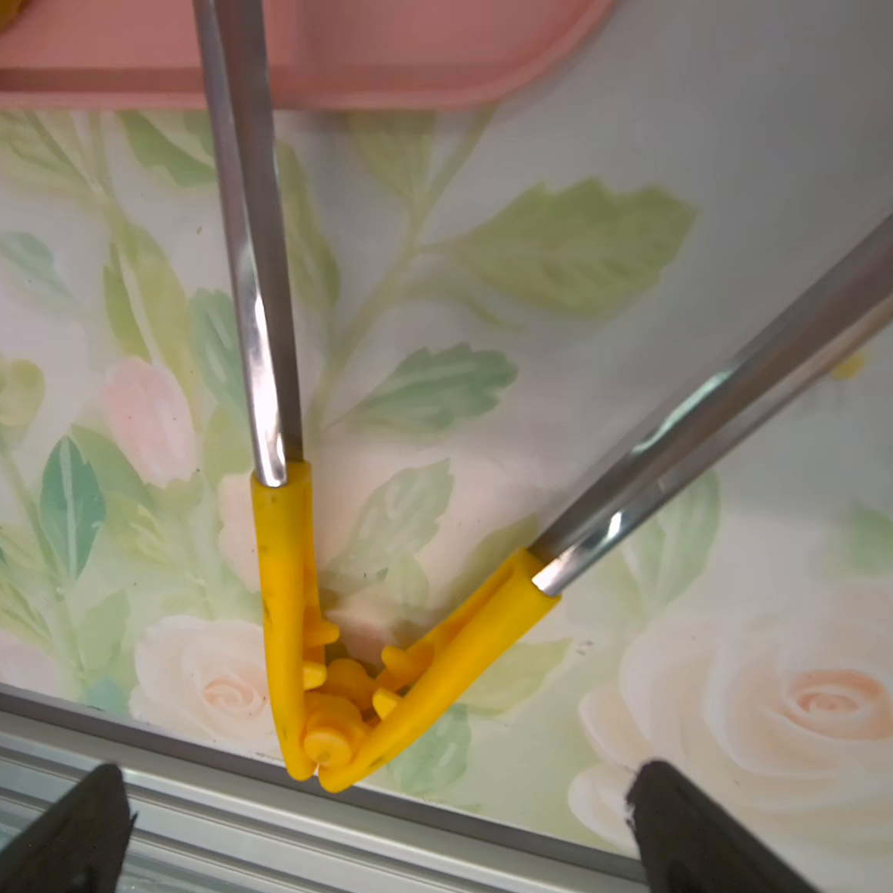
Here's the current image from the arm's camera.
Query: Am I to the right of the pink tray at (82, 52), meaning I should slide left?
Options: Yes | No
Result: Yes
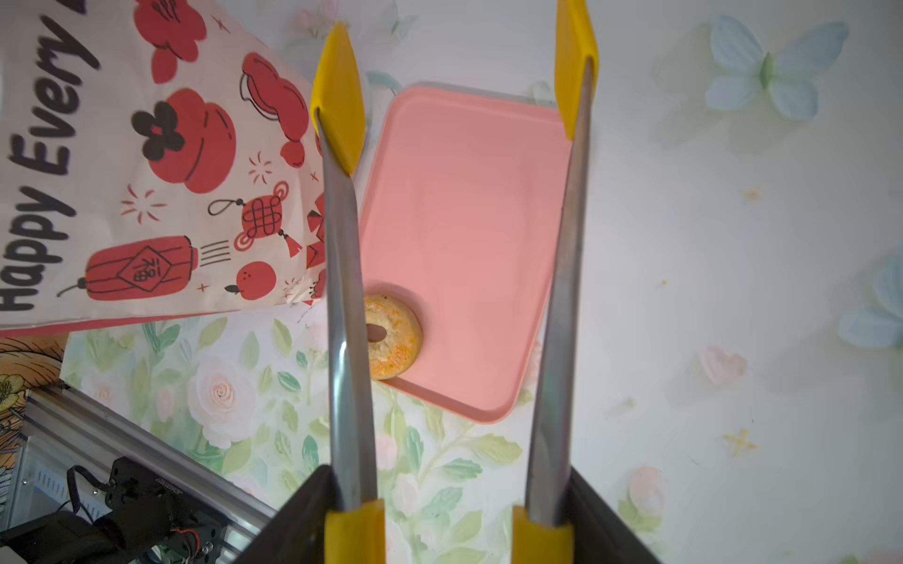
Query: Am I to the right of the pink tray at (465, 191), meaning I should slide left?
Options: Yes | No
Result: No
